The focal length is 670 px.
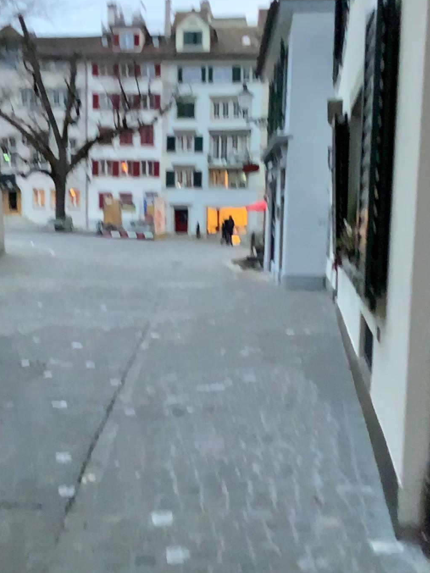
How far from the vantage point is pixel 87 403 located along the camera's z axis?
4.29 m

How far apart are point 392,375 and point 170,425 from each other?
1639 mm

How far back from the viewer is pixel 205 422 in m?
4.04

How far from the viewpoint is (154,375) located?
4667 millimetres

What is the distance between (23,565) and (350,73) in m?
2.70

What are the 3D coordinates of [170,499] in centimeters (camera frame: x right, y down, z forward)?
(-20, 96, 305)

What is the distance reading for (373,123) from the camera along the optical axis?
3.20 metres

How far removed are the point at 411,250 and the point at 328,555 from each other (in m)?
1.19

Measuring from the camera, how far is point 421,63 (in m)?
2.49

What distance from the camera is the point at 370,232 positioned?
3243 millimetres

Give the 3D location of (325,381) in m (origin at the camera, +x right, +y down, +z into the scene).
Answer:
(0.75, 0.64, 4.55)

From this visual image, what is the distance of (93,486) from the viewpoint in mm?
3216

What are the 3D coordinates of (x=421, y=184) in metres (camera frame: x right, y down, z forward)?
(0.78, -0.39, 2.58)

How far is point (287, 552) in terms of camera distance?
2.55m

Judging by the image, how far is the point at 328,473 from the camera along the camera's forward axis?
11.0ft
